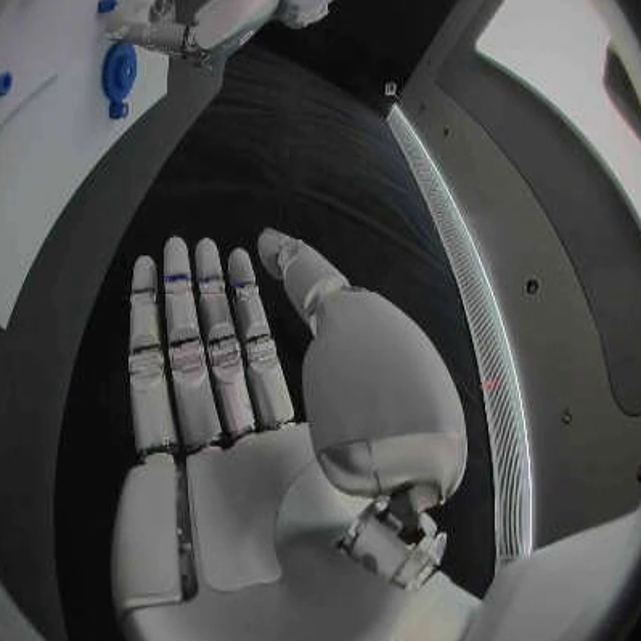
Seen from the camera, point x=161, y=126 lies at a depth of 263 mm.
Looking at point x=187, y=187 and point x=479, y=183, the camera sits closer to point x=187, y=187.
The range from the camera to point x=118, y=275 is 228 mm.
Point x=188, y=159 appears at a camera distance of 374 mm.
The photo places point x=105, y=280 at a depth of 214 mm.
